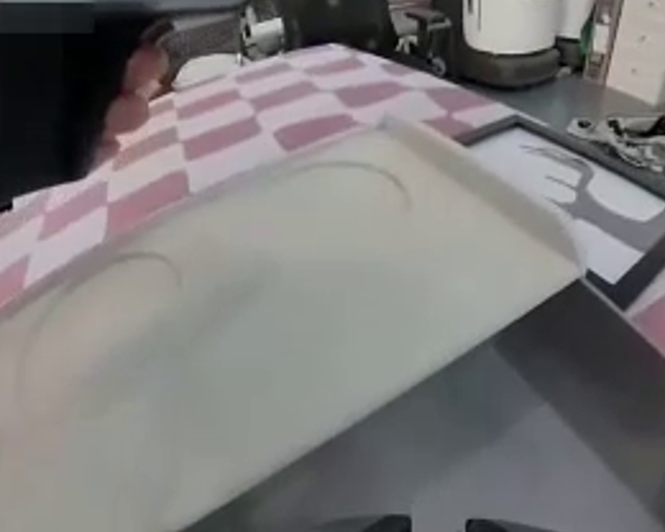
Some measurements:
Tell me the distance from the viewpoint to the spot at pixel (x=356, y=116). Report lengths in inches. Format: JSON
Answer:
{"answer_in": 16.1}
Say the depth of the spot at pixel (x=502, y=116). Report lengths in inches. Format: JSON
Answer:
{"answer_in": 14.5}
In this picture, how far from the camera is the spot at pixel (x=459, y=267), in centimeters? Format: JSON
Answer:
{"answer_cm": 13.0}
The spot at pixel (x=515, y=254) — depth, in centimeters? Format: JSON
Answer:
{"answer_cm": 12.9}
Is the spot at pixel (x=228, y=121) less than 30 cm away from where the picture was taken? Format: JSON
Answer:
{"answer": false}
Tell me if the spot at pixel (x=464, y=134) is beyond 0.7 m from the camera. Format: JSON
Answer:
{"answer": false}
